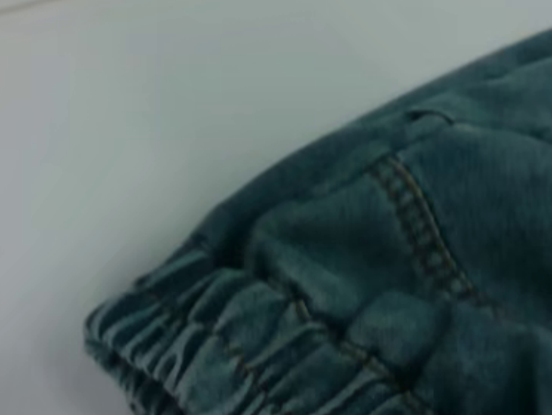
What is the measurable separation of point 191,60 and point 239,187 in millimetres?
59

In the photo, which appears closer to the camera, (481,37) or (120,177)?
(120,177)

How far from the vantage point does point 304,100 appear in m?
0.316

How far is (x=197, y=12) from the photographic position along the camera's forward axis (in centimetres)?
33.6

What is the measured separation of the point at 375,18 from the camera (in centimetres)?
34.9

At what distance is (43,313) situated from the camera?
248mm

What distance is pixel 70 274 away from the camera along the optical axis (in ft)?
0.844

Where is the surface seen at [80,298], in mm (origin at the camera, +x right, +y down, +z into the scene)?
(-55, 26, 253)

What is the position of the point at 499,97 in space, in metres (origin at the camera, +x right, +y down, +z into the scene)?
(0.075, -0.037, 0.314)

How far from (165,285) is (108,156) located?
64mm

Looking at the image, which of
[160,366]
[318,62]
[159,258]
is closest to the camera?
[160,366]

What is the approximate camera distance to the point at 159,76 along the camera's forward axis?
1.024 feet

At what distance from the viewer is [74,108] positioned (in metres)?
0.297

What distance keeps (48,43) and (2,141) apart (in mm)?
48

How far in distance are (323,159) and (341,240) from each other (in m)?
0.034

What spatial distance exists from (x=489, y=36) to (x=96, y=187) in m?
0.165

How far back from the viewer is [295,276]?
0.817ft

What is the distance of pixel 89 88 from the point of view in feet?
0.996

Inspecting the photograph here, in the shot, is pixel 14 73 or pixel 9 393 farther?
pixel 14 73

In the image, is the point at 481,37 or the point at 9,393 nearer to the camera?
the point at 9,393

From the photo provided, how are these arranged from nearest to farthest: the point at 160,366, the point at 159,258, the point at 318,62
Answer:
the point at 160,366 → the point at 159,258 → the point at 318,62

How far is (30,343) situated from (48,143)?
2.88 inches

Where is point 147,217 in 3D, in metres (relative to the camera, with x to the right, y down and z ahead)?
(-0.039, 0.003, 0.274)
